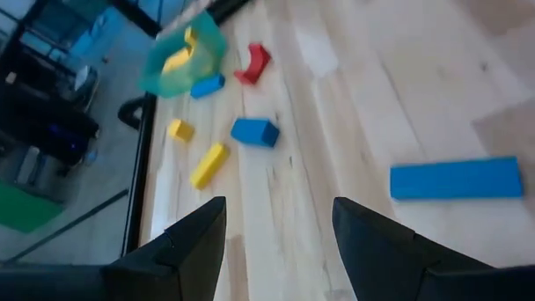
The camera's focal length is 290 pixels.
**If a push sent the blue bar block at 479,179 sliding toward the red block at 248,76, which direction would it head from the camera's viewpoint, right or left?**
left

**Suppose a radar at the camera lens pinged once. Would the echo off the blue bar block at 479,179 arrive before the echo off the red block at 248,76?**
yes

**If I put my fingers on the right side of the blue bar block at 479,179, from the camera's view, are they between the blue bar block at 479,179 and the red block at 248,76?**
no

